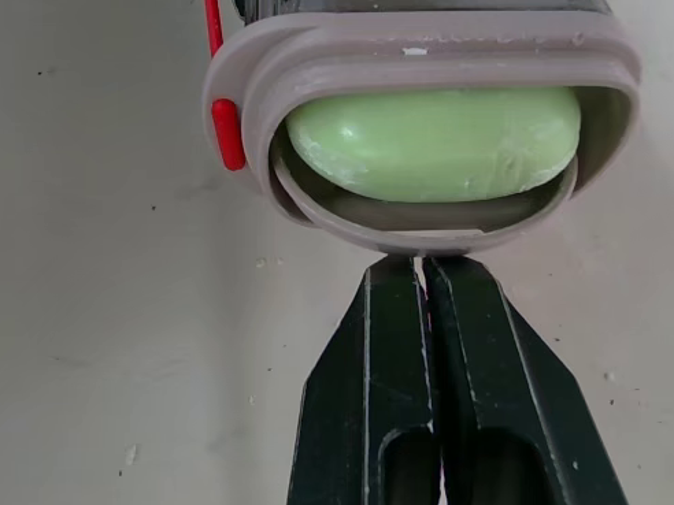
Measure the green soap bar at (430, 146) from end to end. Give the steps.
Real size ~ 4.0 cm
Edge pixels: (296, 150), (576, 142)
Size in the image = sqrt((576 - 296)**2 + (150 - 142)**2) = 280 px
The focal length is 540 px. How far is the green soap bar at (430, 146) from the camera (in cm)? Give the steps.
Depth = focal length * real size / size in the image = 540 * 4.0 / 280 = 7.7 cm
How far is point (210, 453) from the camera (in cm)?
10.8
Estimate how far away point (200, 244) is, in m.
0.122
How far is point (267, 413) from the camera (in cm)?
11.2
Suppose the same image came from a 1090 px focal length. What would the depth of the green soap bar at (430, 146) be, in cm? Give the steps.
Depth = focal length * real size / size in the image = 1090 * 4.0 / 280 = 15.6 cm
